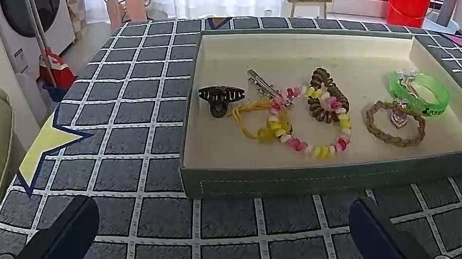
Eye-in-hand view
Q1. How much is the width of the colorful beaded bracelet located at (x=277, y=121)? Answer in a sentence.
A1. A grasp on the colorful beaded bracelet located at (x=277, y=121) requires a jaw opening of about 0.075 meters.

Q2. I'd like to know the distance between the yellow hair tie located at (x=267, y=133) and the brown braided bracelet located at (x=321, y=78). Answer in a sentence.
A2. The real-world distance between the yellow hair tie located at (x=267, y=133) and the brown braided bracelet located at (x=321, y=78) is approximately 0.079 meters.

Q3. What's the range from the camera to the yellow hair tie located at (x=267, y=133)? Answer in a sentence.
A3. The yellow hair tie located at (x=267, y=133) sits 0.241 meters from the camera.

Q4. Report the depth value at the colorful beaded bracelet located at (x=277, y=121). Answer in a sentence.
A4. Relative to the camera, the colorful beaded bracelet located at (x=277, y=121) sits at a depth of 0.243 meters.

